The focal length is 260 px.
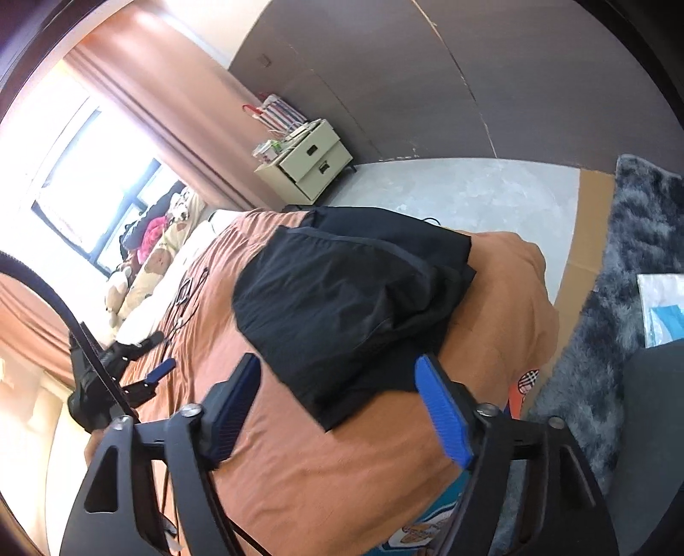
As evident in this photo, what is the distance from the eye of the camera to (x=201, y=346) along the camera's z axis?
0.509 m

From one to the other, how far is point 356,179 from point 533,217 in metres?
1.076

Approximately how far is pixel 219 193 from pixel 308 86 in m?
0.827

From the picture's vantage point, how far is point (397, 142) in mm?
1247

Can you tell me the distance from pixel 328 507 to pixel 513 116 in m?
1.224

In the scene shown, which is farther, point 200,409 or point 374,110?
point 374,110

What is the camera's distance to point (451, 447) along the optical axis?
0.084 meters

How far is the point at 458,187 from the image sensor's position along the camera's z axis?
102.3 cm

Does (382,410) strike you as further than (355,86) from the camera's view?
No

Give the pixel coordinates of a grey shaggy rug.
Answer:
[620, 300]

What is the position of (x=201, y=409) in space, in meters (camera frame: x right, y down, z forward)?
(-0.049, 0.041, 0.079)

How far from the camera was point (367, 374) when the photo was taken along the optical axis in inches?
11.03

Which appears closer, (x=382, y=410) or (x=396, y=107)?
(x=382, y=410)

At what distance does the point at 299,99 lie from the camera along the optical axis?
1308 mm

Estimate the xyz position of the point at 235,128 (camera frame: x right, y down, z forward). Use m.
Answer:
(-0.680, -1.060, 1.408)

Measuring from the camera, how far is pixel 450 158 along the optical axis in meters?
1.137

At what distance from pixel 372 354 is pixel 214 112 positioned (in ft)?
5.876

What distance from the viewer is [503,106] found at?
2.286 feet
